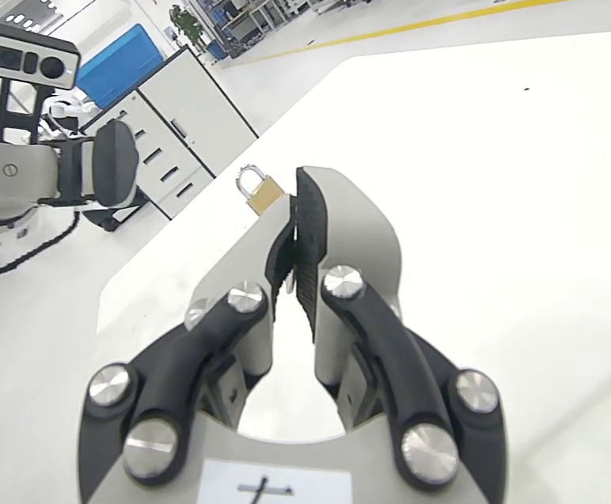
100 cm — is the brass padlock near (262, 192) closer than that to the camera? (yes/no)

Yes

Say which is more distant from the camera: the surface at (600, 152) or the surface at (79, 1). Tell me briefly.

The surface at (79, 1), it's more distant.

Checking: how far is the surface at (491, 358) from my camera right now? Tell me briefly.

I'd estimate 23 cm.

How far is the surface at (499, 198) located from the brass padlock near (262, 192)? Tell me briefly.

Roughly 23 cm.

